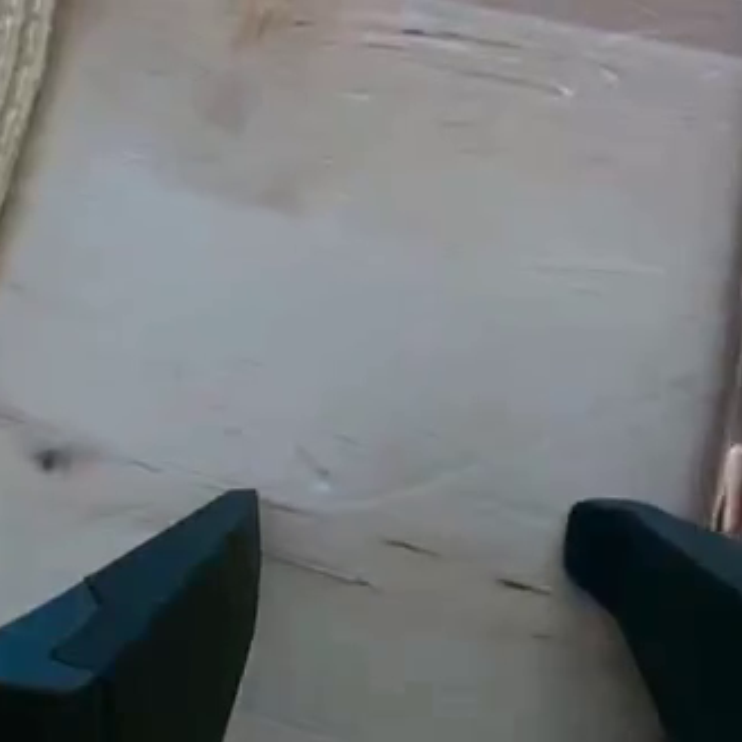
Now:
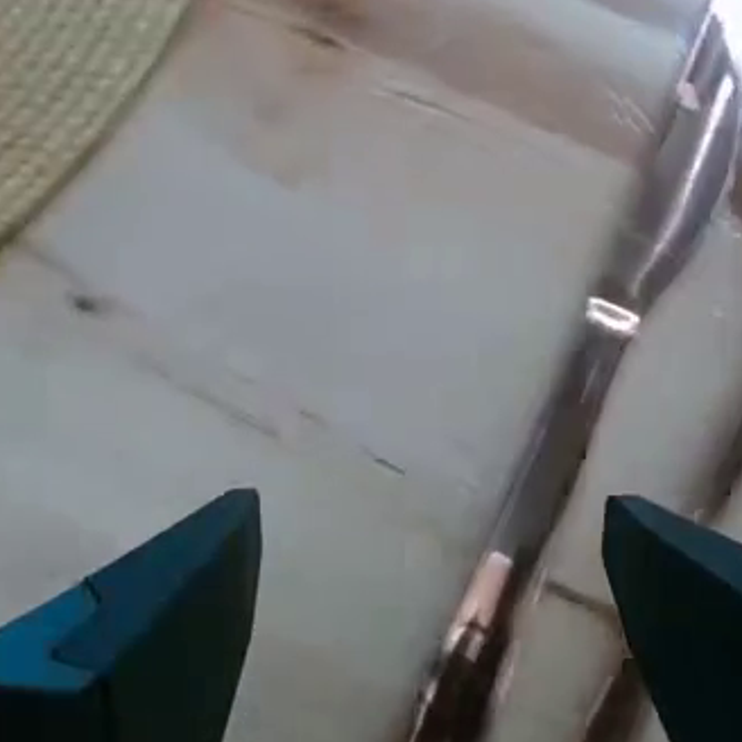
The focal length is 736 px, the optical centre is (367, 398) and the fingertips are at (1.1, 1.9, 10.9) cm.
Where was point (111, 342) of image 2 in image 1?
[100, 504]
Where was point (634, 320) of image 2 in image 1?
out of view
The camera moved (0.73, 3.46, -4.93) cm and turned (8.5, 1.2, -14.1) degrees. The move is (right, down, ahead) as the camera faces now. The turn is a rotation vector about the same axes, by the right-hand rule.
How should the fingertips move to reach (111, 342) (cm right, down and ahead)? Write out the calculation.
Same point in image 1: (100, 504)
Lens distortion: small
Without the rotation = (100, 504) rotated by (-8.5, -1.2, 14.1) degrees = (43, 545)
Parallax in y = 545 - 342 = 203 px
Pixels from centre = 545 - 398 = 147 px
Depth = (focal length × move down - pixels from centre × move ahead) / parallax = (736 × 3.46 - 147 × (-4.93)) / 203 = (2546.56 - (-724.71)) / 203 = 3271.27 / 203 = 16.1 cm
Right of the camera = (x - centre x) × depth / focal length = (111 - 367) × 16.1 / 736 = -5.6 cm
Down from the camera = (y - centre y) × depth / focal length = (342 - 398) × 16.1 / 736 = -1.2 cm
From the fingertips = (right, down, depth) - fingertips = (-5.6, -1.2, 16.1) - (1.1, 1.9, 10.9) = (-6.7, -3.1, 5.2) cm
Between the fingers? no
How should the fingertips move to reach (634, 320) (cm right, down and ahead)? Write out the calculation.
Same point in image 1: out of view, so can't triangulate
Depth ≈ 16.4 cm
Right of the camera = (x - centre x) × depth / focal length = (634 - 367) × 16.4 / 736 = 5.9 cm
Down from the camera = (y - centre y) × depth / focal length = (320 - 398) × 16.4 / 736 = -1.7 cm
From the fingertips = (right, down, depth) - fingertips = (5.9, -1.7, 16.4) - (1.1, 1.9, 10.9) = (4.8, -3.6, 5.5) cm
Between the fingers? no
